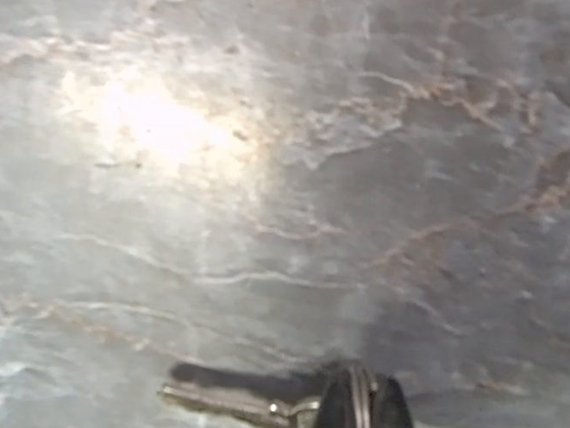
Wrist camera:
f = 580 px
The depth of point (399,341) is 10.4 cm.
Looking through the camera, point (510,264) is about 9.3 cm away.
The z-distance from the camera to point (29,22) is 9.2 cm.
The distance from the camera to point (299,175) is 9.4 cm.
